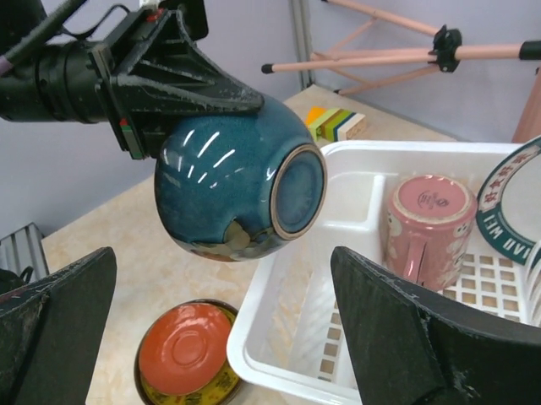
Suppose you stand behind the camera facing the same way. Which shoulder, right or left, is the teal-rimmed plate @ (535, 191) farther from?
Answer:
left
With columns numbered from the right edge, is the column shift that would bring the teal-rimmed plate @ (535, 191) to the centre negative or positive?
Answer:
positive
